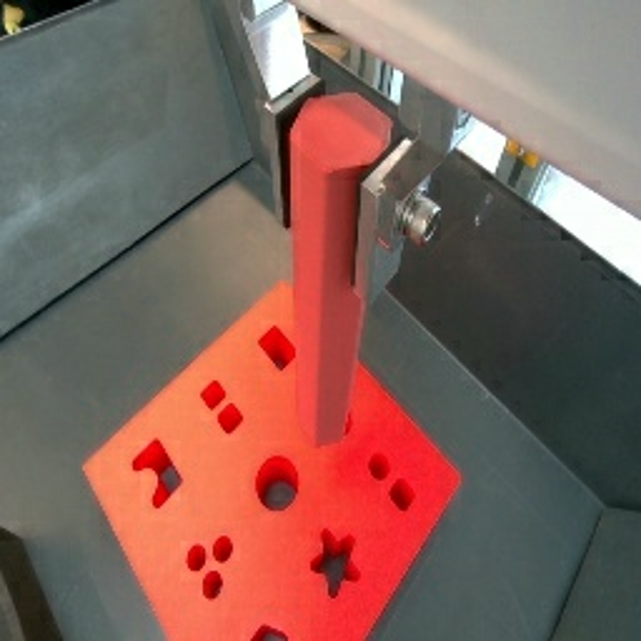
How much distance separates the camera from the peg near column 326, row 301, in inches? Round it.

6 inches

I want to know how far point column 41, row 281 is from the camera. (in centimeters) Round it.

45 centimeters

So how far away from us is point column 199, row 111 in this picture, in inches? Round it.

20 inches

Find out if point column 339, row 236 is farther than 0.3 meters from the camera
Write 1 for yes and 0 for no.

0

